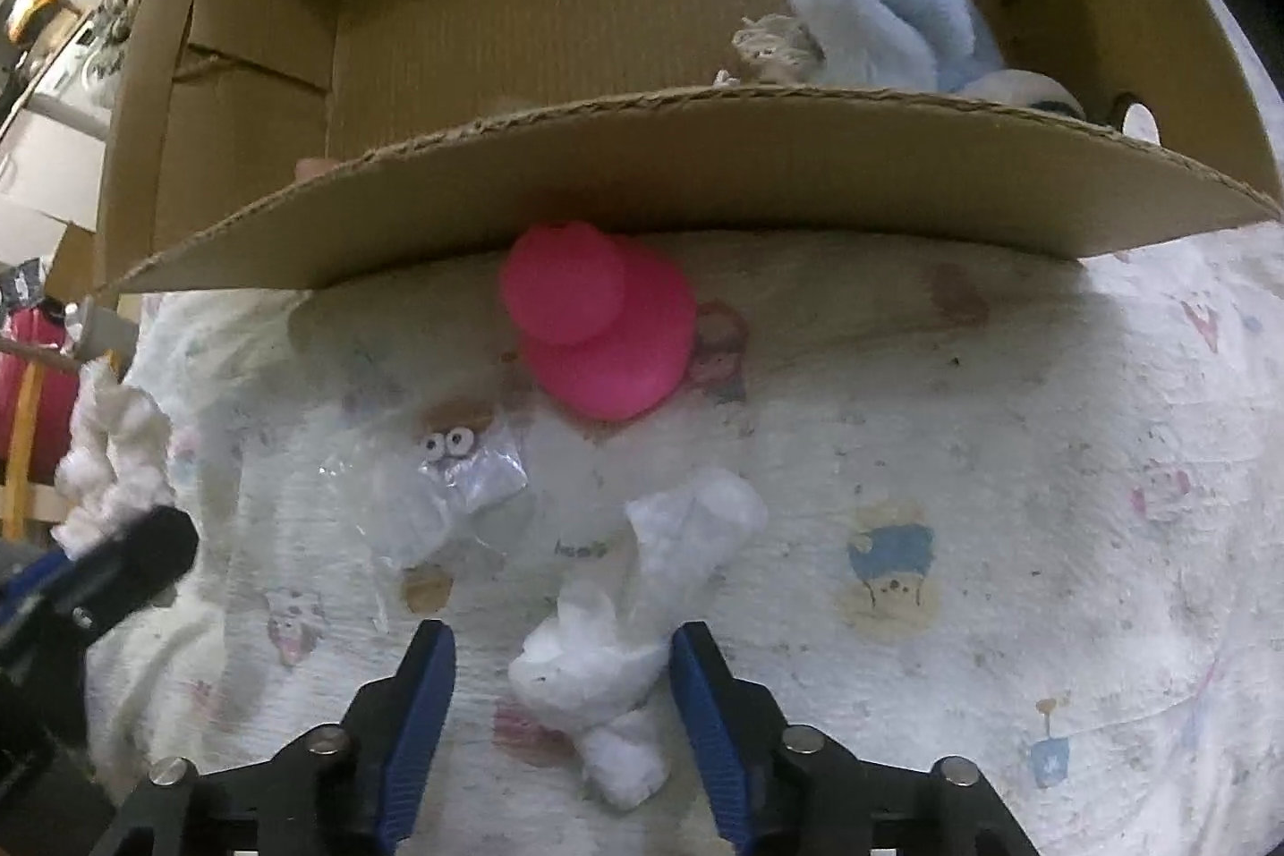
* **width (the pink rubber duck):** 0.047 meters
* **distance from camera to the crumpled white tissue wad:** 0.111 meters
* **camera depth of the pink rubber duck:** 0.112 meters
